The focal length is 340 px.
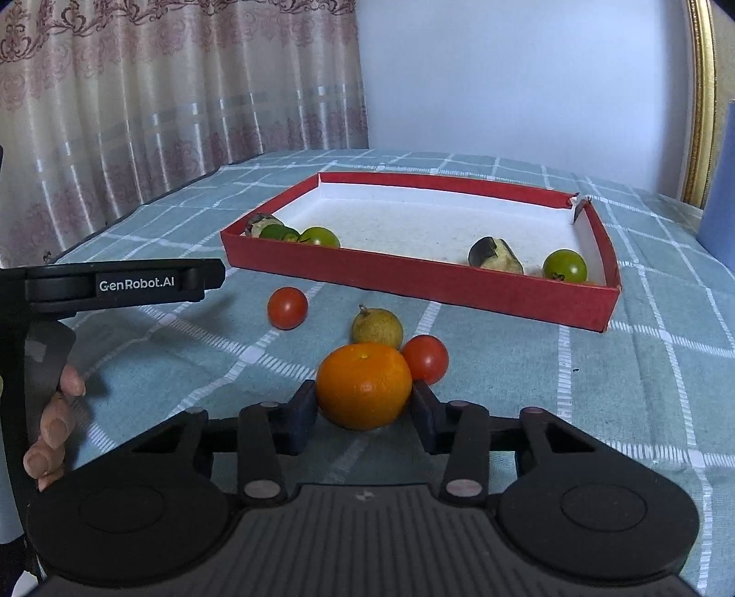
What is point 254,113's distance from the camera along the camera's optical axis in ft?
3.054

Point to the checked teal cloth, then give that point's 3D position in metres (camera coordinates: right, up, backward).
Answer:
(597, 391), at (0.131, -0.047, -0.156)

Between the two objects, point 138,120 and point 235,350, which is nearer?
point 235,350

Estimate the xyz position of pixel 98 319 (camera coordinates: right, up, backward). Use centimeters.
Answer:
(-23.6, -1.1, -23.9)

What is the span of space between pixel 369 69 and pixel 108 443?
4.729 ft

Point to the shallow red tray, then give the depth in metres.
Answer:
(414,276), 0.226 metres

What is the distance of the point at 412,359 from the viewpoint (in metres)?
0.166

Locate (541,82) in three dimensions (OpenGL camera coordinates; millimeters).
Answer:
(551, 696, -791)

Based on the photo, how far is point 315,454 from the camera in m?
0.145

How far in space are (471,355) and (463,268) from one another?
0.177 ft

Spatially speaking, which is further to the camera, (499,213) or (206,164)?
(206,164)

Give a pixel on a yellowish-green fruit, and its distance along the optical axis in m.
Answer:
(378,327), 0.185 m

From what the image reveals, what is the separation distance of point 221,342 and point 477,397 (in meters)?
0.161

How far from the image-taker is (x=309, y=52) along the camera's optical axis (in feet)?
3.367

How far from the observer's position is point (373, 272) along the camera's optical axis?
9.38 inches

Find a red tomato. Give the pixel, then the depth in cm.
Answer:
[425, 358], 16.4 cm

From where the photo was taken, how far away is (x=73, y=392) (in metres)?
0.134

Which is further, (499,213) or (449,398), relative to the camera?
(499,213)

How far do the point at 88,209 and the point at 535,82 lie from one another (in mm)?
1359

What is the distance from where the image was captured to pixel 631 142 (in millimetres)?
699

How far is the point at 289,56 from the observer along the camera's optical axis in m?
0.972
